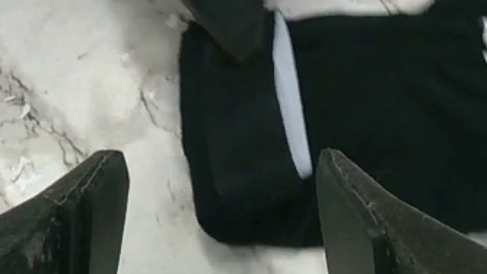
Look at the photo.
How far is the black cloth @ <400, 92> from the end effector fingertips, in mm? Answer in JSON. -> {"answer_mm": 109}
